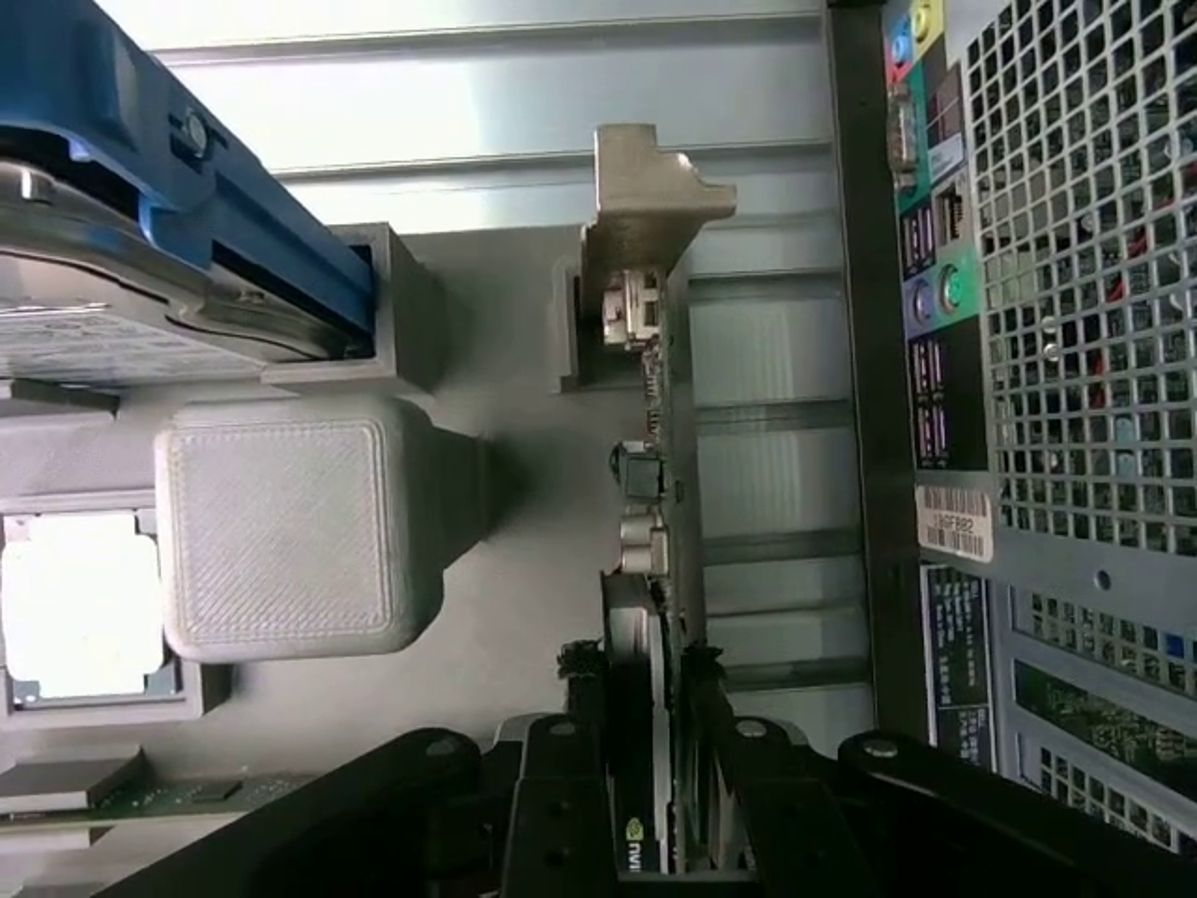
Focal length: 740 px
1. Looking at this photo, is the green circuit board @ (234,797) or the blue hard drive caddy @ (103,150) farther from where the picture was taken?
green circuit board
